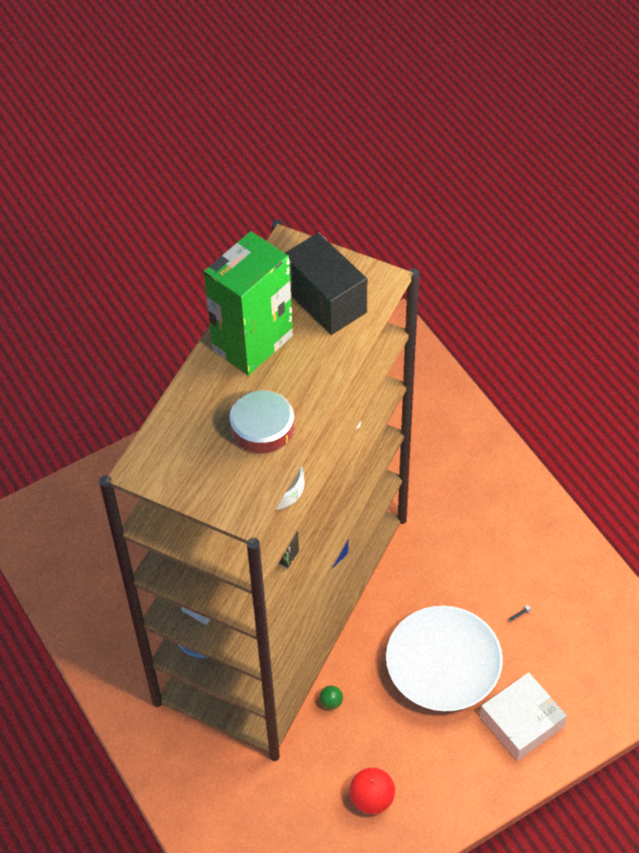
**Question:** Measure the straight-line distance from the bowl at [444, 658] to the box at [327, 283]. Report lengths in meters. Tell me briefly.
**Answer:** Best guess: 0.80 metres.

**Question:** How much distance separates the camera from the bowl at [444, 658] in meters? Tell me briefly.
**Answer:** The camera is 2.71 metres from the bowl at [444, 658].

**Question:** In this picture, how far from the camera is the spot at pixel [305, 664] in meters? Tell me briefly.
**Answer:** About 2.71 metres.

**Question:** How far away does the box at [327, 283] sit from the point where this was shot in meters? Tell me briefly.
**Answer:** Roughly 2.21 metres from the viewpoint.

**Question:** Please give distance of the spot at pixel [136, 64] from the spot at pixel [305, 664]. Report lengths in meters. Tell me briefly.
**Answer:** They're about 2.32 metres apart.

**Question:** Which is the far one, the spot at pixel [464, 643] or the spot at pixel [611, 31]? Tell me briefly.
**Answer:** Probably the spot at pixel [611, 31].

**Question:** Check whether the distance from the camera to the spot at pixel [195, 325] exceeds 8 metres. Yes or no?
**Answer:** no

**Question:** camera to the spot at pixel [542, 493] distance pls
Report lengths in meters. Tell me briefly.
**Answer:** That's 2.90 metres.

